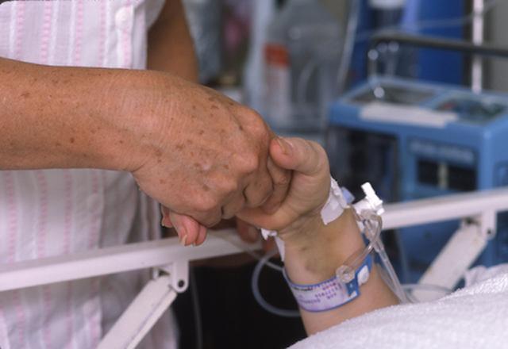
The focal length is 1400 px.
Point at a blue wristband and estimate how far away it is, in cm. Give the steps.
Position in the image: (330, 289)
Opposite edges: (296, 301), (368, 277)
Span in the image = sqrt((368 - 296)^2 + (301 - 277)^2) = 76 px
True span: about 5.6 cm
Depth = focal length * true span / span in the image = 1400 * 5.6 / 76 = 103.2 cm
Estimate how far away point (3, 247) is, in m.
1.02
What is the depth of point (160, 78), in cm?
90.1
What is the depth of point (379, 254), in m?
1.05
